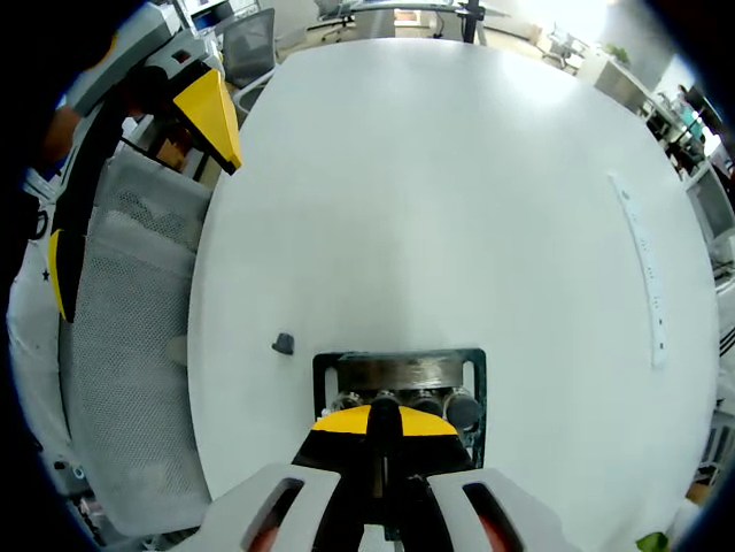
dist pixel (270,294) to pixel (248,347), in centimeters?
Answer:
5.3 centimeters
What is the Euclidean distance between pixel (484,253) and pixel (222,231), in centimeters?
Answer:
27.2 centimeters
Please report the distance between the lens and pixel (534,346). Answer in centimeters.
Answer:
17.9 centimeters
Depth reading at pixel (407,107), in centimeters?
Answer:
25.2 centimeters
